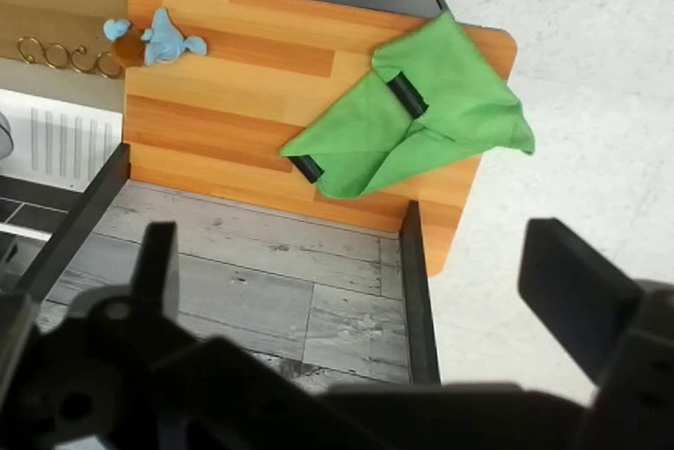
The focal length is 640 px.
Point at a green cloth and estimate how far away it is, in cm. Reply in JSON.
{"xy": [448, 109], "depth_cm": 62.5}
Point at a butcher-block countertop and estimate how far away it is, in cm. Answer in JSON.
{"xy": [231, 100], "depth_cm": 70.6}
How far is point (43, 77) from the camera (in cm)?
80.0
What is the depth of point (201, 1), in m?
0.66
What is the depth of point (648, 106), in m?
1.18
